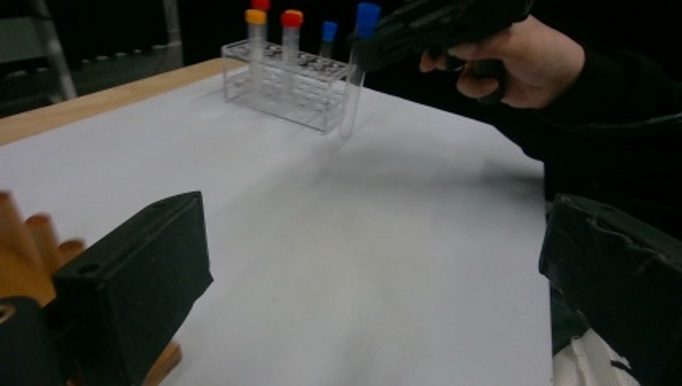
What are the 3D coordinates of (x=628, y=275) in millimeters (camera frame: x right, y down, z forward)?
(55, 16, 66)

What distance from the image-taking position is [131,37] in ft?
7.180

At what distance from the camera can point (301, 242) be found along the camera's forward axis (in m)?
0.289

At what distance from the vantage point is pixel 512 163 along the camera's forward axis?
457mm

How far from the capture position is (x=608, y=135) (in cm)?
32.4

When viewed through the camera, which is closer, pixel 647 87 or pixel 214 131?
pixel 647 87

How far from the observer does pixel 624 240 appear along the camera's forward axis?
0.067 m

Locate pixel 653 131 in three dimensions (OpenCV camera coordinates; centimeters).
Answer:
(27.9, -5.6, 30.9)

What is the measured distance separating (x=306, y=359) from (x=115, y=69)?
2.404 m

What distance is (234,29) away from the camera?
1419 millimetres

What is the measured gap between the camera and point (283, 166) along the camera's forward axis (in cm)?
37.5

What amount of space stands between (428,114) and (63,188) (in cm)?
46.6

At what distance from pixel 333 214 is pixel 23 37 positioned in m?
1.747

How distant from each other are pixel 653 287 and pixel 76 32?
257.2 cm

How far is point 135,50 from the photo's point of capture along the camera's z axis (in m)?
2.253

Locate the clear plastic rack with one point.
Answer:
(282, 89)

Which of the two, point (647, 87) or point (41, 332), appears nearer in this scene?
point (41, 332)

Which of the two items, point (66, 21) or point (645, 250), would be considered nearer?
point (645, 250)
